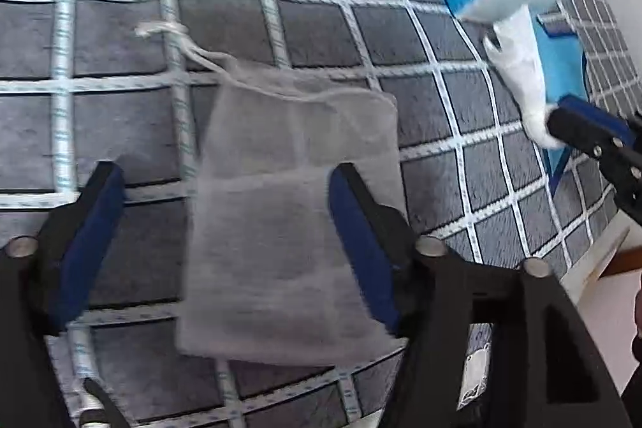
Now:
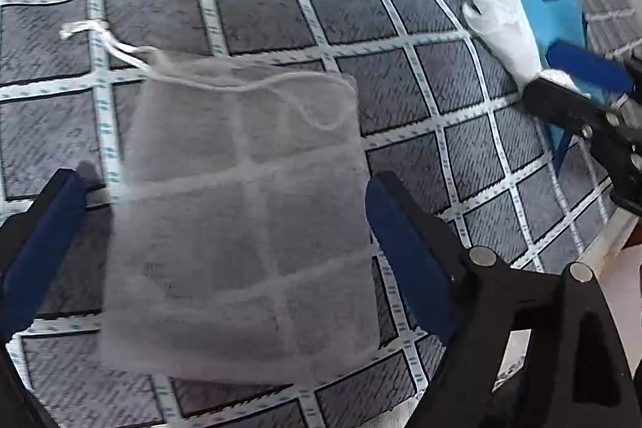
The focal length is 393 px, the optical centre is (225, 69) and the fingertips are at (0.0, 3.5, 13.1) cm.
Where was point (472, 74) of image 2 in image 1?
[487, 101]
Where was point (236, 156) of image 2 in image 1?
[297, 159]
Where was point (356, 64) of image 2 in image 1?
[394, 85]
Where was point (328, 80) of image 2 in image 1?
[373, 97]
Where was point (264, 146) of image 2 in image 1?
[320, 152]
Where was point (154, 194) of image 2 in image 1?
[226, 189]
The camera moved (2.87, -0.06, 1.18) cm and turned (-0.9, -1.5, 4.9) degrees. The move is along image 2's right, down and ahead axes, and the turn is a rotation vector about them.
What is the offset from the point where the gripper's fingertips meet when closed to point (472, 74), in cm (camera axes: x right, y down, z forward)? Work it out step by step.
In image 1: (487, 101)
Lens distortion: too large to triangulate
Depth by eye ≈ 16.7 cm
Right of the camera ≈ 12.2 cm
Down from the camera ≈ 0.2 cm
Offset = (right, down, depth) - fingertips = (12.2, 0.2, 16.7) - (0.0, 3.5, 13.1) = (12.2, -3.3, 3.6) cm
Would closing now pinch that exact spot? no
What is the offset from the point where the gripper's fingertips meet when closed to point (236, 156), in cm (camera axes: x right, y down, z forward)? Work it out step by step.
In image 1: (297, 159)
Lens distortion: small
Without the rotation = (297, 159) rotated by (0.9, 1.5, -4.9) degrees = (315, 146)
Shift in x = 315 - 236 = 79 px
Pixels from centre = 315 - 225 = 90 px
Depth = (focal length × move right - pixels from centre × move ahead) / shift = (393 × 2.87 - 90 × 1.18) / 79 = (1127.91 - 106.2) / 79 = 1021.71 / 79 = 12.9 cm
Right of the camera = (x - centre x) × depth / focal length = (236 - 225) × 12.9 / 393 = 0.4 cm
Down from the camera = (y - centre y) × depth / focal length = (156 - 69) × 12.9 / 393 = 2.9 cm
Offset = (right, down, depth) - fingertips = (0.4, 2.9, 12.9) - (0.0, 3.5, 13.1) = (0.4, -0.6, -0.2) cm
Would closing now pinch that exact spot? yes
